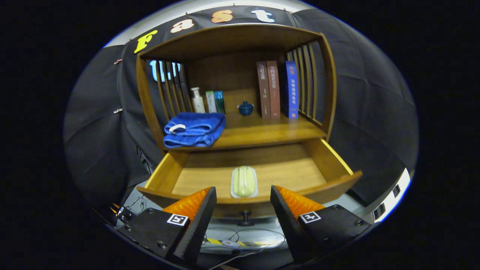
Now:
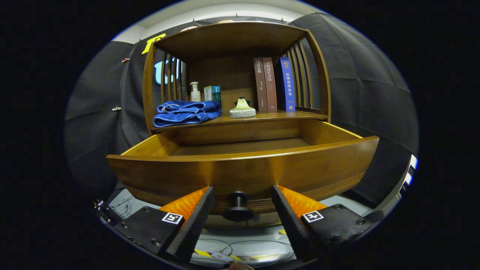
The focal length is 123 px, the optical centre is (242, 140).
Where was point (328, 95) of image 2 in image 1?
[331, 117]
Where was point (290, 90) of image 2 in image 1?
[294, 98]
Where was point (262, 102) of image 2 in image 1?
[265, 110]
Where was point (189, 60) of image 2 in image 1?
[185, 61]
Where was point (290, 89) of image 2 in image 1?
[294, 97]
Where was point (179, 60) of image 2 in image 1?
[175, 62]
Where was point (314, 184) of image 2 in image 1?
hidden
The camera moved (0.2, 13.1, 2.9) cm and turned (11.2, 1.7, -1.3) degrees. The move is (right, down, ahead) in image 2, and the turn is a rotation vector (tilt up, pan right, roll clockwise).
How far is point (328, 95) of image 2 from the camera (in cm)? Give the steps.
In image 1: (331, 117)
Lens distortion: too large to triangulate
Depth ≈ 26.6 cm
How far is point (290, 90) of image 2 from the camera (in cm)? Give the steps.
In image 1: (294, 98)
Lens distortion: too large to triangulate
Depth ≈ 42.4 cm
